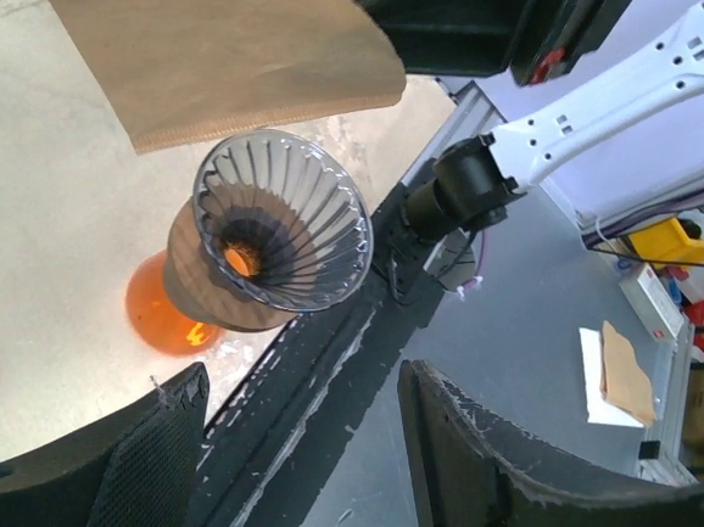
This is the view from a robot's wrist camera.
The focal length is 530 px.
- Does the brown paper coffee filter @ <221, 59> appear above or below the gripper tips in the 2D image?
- above
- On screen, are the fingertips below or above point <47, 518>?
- above
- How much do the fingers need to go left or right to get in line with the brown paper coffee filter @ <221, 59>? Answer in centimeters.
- left: 2.9 centimeters
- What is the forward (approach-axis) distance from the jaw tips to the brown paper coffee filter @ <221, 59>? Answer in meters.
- 0.078 meters
